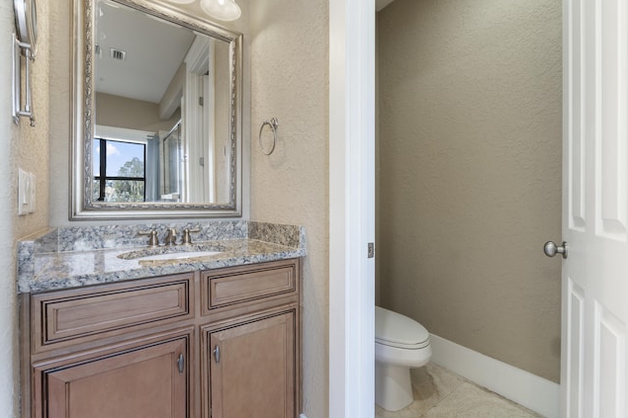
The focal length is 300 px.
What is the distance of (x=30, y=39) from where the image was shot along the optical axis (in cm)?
73

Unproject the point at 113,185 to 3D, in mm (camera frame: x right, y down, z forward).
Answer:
(-946, -112, 1416)

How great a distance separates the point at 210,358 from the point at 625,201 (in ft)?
4.16

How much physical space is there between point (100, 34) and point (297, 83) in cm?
92

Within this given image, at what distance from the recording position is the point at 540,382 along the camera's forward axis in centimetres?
157

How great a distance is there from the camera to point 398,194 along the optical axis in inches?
90.8

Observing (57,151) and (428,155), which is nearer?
(57,151)

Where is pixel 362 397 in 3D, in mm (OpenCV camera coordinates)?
(187, 727, 1161)

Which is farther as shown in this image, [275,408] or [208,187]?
[208,187]

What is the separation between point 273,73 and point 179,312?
1227 mm

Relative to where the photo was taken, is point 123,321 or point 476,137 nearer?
point 123,321

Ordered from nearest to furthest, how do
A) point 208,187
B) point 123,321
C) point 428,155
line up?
point 123,321 < point 208,187 < point 428,155

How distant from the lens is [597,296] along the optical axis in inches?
29.5

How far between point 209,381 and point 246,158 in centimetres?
116

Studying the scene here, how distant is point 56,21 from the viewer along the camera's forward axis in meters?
1.26

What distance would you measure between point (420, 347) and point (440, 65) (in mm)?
1752

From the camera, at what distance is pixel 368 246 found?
1.16m

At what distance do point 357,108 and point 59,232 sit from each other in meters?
1.33

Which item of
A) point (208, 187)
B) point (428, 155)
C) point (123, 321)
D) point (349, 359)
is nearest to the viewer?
point (123, 321)

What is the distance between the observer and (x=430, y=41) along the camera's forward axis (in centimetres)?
207

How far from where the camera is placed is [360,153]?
114 centimetres

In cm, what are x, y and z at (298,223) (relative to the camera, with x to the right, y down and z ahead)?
(-7, 7, 142)

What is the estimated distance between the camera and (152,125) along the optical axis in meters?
1.53
